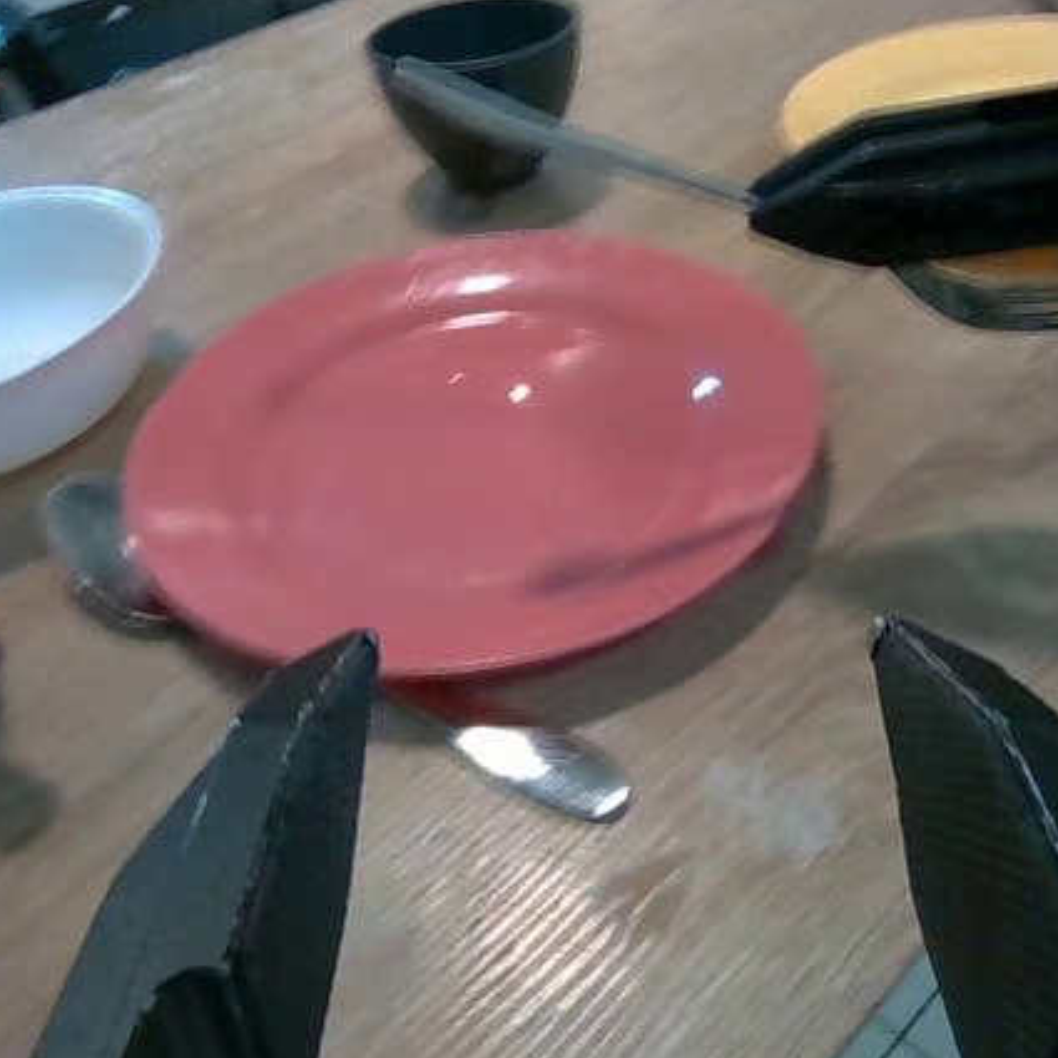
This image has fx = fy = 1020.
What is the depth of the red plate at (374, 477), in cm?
29.7
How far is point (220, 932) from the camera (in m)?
0.067
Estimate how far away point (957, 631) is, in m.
0.251
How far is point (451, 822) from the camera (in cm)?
22.9
